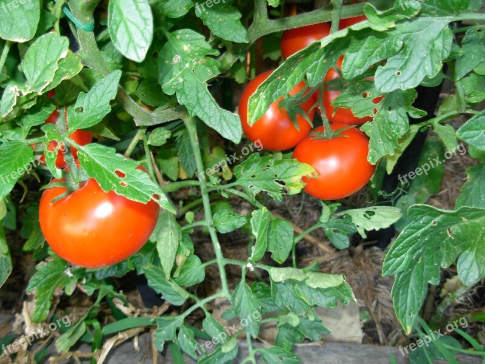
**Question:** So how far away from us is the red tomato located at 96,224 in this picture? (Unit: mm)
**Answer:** roughly 376 mm

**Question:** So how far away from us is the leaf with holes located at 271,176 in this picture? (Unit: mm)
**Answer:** roughly 439 mm

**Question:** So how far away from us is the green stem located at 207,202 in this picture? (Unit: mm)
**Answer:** roughly 446 mm

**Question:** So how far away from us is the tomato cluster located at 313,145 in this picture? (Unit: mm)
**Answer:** roughly 449 mm

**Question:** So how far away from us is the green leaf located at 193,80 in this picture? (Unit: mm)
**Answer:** roughly 389 mm

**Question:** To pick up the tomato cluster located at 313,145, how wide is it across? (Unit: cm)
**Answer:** roughly 8.9 cm

